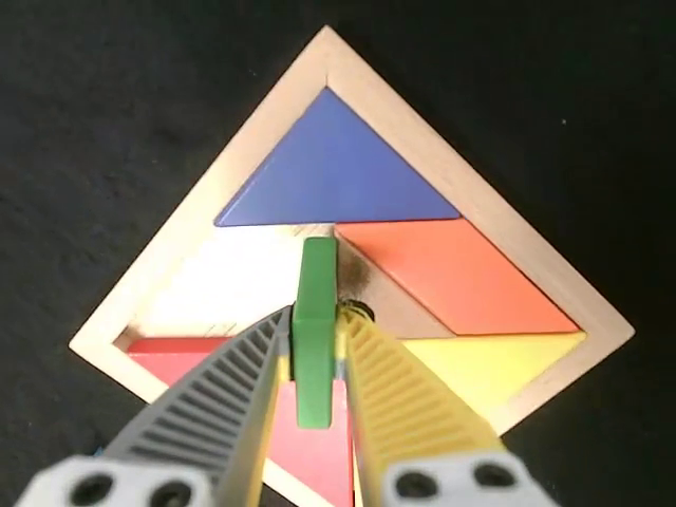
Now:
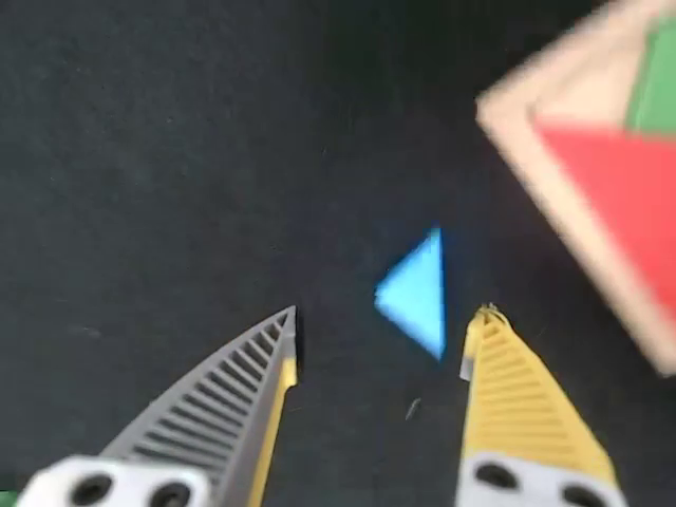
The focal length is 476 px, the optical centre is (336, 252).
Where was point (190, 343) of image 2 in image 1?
out of view
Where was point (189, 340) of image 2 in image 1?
out of view
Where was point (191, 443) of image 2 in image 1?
on the gripper
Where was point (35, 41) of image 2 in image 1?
out of view
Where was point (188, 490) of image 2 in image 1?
on the gripper
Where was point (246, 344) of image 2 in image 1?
on the gripper
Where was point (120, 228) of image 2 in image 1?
out of view
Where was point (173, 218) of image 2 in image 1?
out of view
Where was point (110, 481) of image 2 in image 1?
on the gripper
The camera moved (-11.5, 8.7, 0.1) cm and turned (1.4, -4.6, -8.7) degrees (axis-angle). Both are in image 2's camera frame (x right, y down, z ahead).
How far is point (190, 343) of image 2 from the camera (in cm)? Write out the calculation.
Match in image 1: out of view, so can't triangulate
Depth by eye ≈ 22.4 cm
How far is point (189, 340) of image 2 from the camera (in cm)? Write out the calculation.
Match in image 1: out of view, so can't triangulate
Depth by eye ≈ 22.3 cm
